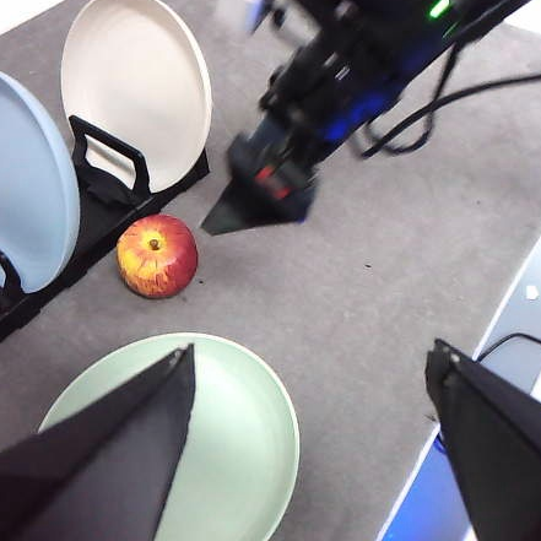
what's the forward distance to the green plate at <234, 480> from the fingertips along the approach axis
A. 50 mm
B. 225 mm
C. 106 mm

B.

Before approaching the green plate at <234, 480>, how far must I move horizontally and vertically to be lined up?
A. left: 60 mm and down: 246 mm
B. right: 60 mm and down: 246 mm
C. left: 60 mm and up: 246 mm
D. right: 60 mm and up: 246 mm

A.

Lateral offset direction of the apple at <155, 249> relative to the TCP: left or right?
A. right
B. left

B.

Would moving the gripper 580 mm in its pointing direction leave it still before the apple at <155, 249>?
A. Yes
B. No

B.

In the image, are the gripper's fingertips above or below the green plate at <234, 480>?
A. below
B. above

B.

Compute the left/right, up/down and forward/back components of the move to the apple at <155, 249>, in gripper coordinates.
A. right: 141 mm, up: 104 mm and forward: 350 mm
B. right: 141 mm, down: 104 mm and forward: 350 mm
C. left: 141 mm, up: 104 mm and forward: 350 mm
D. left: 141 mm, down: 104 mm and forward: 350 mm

D.

